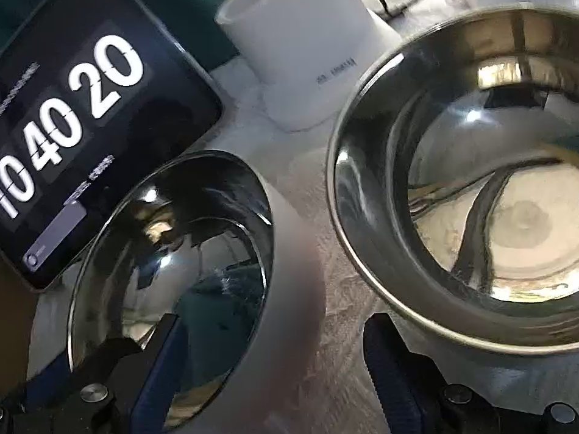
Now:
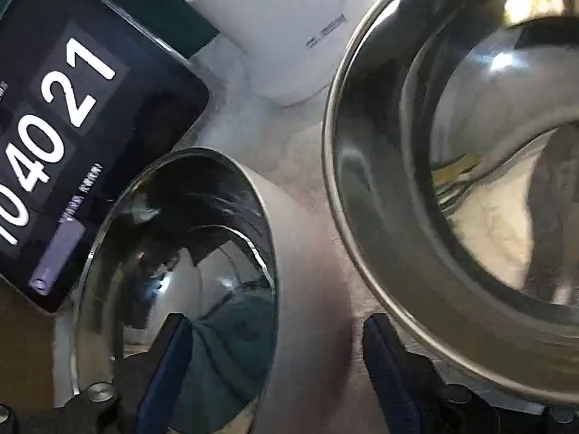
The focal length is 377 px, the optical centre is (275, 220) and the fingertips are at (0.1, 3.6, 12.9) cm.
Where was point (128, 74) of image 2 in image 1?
[153, 78]
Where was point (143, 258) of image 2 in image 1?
[149, 237]
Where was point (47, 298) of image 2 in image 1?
[35, 275]
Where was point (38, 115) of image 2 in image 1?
[62, 100]
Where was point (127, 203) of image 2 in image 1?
[142, 191]
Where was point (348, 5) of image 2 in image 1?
[359, 50]
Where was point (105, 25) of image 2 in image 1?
[140, 30]
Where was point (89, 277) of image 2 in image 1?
[94, 256]
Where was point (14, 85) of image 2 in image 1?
[44, 68]
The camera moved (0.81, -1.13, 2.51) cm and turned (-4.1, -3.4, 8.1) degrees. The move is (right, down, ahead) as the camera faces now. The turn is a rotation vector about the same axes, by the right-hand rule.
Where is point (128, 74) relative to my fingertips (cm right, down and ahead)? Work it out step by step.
Match in image 1: (153, 78)
Lens distortion: too large to triangulate
Estimated depth ≈ 22.0 cm
Right of the camera ≈ -9.6 cm
Down from the camera ≈ -9.6 cm
Offset = (right, down, depth) - fingertips = (-9.6, -9.6, 22.0) - (0.1, 3.6, 12.9) = (-9.7, -13.2, 9.1) cm
Between the fingers? no
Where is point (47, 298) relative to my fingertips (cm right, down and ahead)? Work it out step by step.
Match in image 1: (35, 275)
Lens distortion: large, but it mostly cancels out here
With the camera's turn undone = (35, 275) rotated by (4.1, 3.4, -8.1) degrees = (75, 277)
Disparity in x = 75 - 47 = 28 px
Pixels from centre = 75 - 275 = -200 px
Depth = (focal length × move right - pixels from centre × move ahead) / disparity = (377 × 0.81 - (-200) × 2.51) / 28 = (305.37 - (-502)) / 28 = 807.37 / 28 = 28.8 cm
Right of the camera ≈ -20.5 cm
Down from the camera ≈ 7.0 cm
Offset = (right, down, depth) - fingertips = (-20.5, 7.0, 28.8) - (0.1, 3.6, 12.9) = (-20.6, 3.4, 15.9) cm
Between the fingers? no
